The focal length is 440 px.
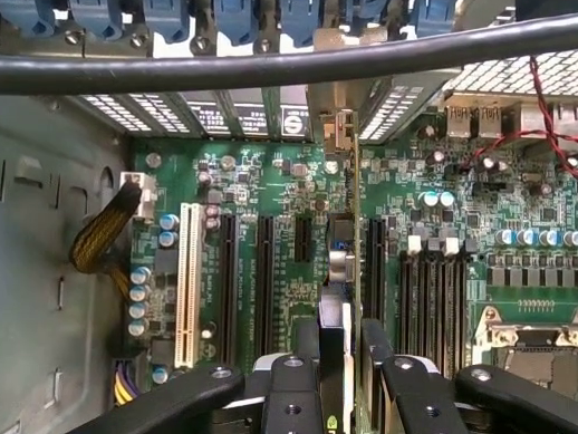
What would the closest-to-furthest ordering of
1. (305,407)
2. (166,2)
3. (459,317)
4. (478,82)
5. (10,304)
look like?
(305,407)
(166,2)
(10,304)
(478,82)
(459,317)

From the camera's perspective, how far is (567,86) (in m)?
0.205

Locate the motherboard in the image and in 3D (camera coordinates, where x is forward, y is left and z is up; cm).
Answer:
(484, 214), at (25.0, -11.4, 0.1)

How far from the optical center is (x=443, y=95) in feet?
0.720

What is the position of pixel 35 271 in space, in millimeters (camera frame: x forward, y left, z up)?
(170, 97, -21)

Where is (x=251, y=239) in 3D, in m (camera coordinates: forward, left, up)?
(0.248, 0.021, -0.013)

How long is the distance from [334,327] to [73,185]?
0.134m

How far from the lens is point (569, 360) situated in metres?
0.243

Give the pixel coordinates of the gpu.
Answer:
(336,393)

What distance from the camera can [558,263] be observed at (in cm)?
24.7

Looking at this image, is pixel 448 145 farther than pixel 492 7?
Yes

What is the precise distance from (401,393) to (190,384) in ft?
0.154

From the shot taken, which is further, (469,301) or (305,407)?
(469,301)

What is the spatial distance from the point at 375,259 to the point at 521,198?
0.314 feet

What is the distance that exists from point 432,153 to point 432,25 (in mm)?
129

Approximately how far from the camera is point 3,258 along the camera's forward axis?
0.151 meters

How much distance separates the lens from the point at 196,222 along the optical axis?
0.775ft

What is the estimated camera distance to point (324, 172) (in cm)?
25.1

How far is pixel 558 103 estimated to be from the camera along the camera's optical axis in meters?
0.223
